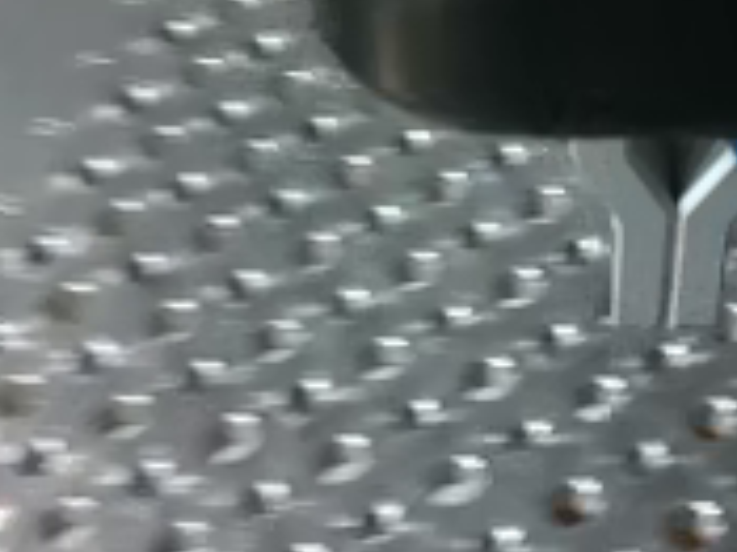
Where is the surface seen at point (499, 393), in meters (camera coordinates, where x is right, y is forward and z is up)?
(0.023, 0.222, -0.021)

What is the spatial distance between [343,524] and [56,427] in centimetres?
5.5

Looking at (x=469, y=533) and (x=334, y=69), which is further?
(x=334, y=69)

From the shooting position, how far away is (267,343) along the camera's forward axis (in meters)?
0.24

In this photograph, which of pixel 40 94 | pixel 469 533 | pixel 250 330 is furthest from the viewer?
pixel 40 94

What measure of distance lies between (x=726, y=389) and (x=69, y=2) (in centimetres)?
17.2

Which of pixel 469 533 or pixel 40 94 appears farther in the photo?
pixel 40 94

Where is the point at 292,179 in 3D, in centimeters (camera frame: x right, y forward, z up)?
(-1.5, 25.8, 1.9)

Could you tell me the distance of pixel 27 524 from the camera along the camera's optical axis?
0.22 metres

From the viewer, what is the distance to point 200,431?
0.23 metres

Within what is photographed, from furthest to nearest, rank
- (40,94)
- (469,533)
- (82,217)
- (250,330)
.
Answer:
1. (40,94)
2. (82,217)
3. (250,330)
4. (469,533)

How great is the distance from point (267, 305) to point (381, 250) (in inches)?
0.92

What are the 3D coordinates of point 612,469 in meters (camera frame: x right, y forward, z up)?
(0.040, 0.211, -0.032)

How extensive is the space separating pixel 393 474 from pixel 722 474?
2.16 inches

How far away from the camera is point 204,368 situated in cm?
23.4

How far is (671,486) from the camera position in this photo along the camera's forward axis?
0.21m

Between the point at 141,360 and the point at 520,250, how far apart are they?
2.80 inches

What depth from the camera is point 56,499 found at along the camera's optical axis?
0.23m

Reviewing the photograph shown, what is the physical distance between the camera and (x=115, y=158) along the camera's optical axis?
0.882 feet

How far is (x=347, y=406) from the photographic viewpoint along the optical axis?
22.7 cm

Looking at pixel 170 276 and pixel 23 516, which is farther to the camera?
pixel 170 276

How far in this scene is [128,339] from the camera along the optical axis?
0.795 ft

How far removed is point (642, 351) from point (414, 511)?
0.05 m
